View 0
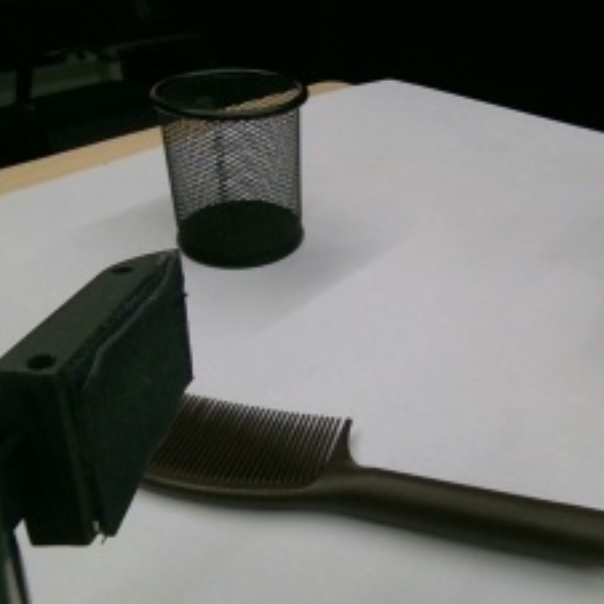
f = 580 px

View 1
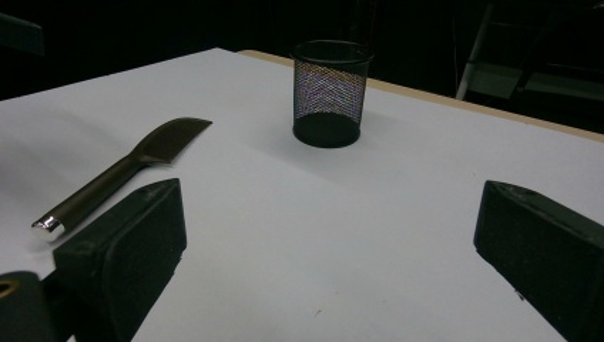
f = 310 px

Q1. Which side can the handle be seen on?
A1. left

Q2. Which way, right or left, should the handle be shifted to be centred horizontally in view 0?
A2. left

